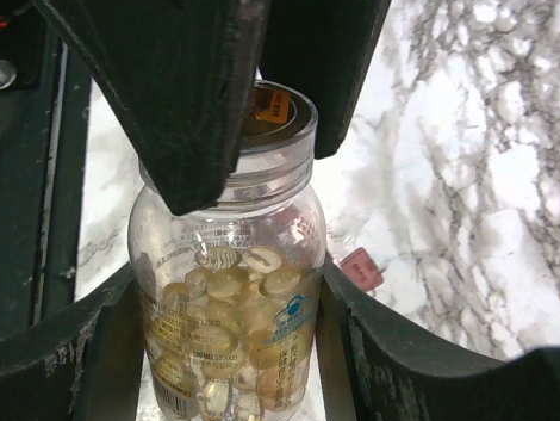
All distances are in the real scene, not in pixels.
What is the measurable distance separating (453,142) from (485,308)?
136mm

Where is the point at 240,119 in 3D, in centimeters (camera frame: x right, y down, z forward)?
(-0.6, -1.4, 7.3)

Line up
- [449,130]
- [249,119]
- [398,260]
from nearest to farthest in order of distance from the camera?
1. [249,119]
2. [398,260]
3. [449,130]

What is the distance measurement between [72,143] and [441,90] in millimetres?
325

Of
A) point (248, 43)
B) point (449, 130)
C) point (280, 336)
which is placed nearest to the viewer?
point (248, 43)

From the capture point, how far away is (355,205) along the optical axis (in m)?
0.38

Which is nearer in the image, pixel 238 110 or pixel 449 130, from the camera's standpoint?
pixel 238 110

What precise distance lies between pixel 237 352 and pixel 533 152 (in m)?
0.37

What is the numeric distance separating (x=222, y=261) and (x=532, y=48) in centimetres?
42.7

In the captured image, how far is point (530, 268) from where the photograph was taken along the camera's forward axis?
0.37 metres

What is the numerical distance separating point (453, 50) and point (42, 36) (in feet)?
1.24

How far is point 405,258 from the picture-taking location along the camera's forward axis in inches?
14.65

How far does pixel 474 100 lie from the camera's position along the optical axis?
1.342ft

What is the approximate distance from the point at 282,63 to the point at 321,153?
24 mm

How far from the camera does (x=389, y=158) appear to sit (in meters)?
0.39

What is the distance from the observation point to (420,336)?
3.41 inches

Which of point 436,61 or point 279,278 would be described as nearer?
point 279,278

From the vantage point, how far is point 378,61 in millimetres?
419

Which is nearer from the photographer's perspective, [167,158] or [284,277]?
[167,158]

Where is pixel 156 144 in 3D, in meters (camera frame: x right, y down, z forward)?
(-0.022, -0.011, 0.080)

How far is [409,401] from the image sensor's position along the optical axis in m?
0.06

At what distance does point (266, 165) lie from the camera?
9.0cm

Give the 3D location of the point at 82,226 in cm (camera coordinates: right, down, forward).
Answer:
(-16.3, 1.3, 37.7)
